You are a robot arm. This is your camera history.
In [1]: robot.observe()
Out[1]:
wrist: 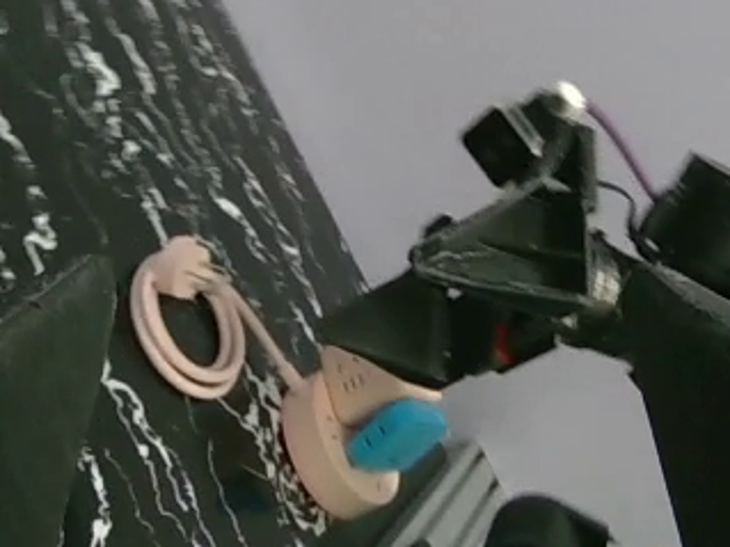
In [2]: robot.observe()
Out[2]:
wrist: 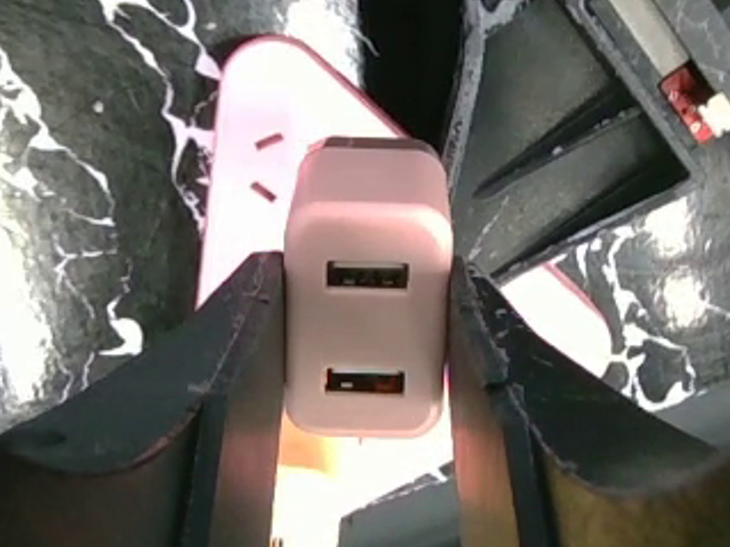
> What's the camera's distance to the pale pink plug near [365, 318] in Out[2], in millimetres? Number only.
138
